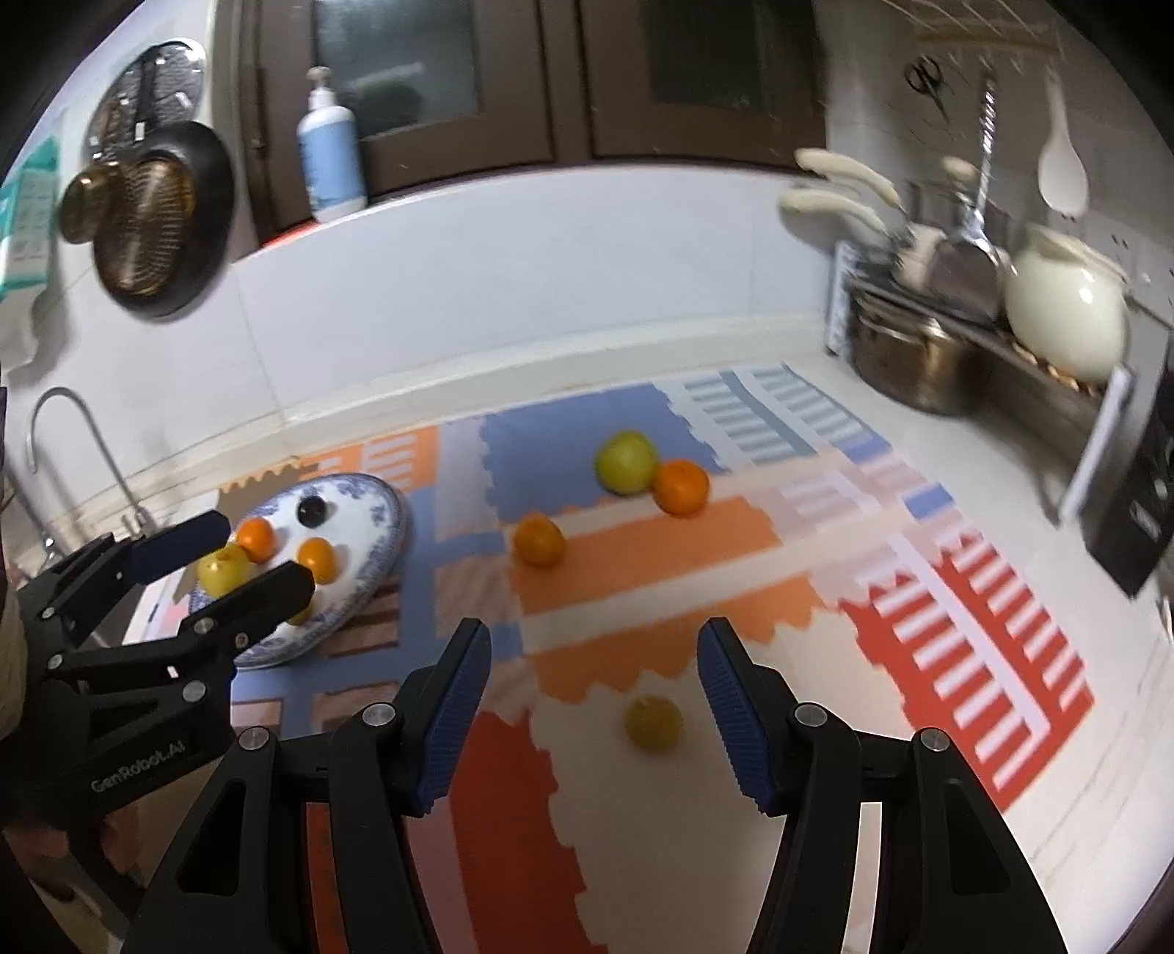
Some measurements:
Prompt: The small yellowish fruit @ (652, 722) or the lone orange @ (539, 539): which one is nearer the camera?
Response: small yellowish fruit

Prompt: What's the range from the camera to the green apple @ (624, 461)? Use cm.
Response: 31.9

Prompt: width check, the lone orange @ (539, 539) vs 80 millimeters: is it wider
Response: nope

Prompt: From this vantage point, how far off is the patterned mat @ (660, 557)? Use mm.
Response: 291

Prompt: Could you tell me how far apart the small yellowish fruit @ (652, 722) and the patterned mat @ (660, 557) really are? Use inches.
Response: 4.9

